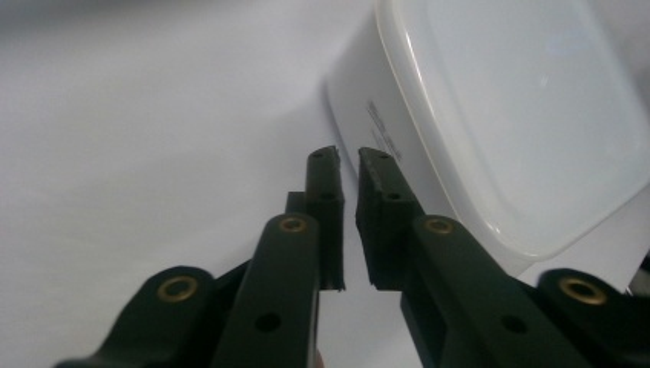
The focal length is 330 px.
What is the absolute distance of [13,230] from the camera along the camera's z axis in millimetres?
104

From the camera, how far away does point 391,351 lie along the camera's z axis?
14.7 cm

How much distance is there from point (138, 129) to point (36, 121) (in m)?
0.031

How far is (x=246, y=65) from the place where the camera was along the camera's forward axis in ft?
0.491

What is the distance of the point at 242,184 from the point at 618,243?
0.272 meters

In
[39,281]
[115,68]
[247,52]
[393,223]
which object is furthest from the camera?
[247,52]

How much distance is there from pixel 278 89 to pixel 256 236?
0.223ft

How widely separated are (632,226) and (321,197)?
0.293 m

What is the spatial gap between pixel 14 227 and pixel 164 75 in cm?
7.3

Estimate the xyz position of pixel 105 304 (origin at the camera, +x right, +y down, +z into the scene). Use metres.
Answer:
(-0.073, 0.040, 0.109)

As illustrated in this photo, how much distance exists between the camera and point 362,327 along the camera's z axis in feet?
0.474

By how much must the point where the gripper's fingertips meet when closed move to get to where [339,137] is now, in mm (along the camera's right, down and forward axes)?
(2, -18, 55)

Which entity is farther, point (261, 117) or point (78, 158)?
point (261, 117)

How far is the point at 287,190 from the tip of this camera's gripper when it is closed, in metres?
0.043

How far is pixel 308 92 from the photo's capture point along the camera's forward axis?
16.0 centimetres

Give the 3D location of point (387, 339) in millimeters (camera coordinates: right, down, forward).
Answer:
(28, 69, 148)

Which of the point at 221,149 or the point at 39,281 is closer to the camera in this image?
the point at 39,281

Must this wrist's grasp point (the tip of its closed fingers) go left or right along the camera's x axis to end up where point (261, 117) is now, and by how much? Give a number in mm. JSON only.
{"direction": "left", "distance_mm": 33}

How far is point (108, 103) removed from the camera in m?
0.123

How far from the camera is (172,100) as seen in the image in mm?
133

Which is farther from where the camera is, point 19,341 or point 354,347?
point 354,347

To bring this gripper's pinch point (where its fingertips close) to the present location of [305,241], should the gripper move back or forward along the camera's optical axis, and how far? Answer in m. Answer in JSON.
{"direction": "back", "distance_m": 0.038}

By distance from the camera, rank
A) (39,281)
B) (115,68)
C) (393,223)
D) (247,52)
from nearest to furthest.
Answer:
(393,223) → (39,281) → (115,68) → (247,52)

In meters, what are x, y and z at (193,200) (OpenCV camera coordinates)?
(-0.051, 0.006, 0.128)

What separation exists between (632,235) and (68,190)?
0.351m

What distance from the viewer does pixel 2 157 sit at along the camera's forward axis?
0.107m

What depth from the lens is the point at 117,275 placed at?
4.43 inches
